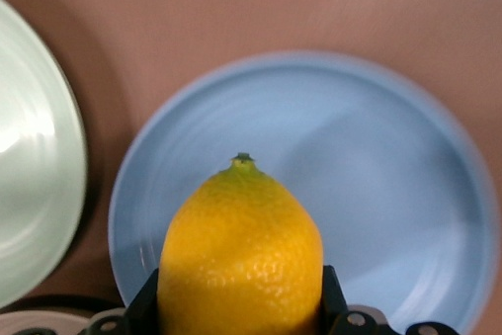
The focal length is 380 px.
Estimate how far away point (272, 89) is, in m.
0.192
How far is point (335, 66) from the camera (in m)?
0.192
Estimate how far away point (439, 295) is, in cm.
20.4
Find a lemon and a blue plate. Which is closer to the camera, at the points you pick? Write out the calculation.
Lemon: at (239, 289), depth: about 10.9 cm
Blue plate: at (388, 174), depth: about 19.6 cm
Comparison: 10.9 < 19.6
Closer to the camera: lemon
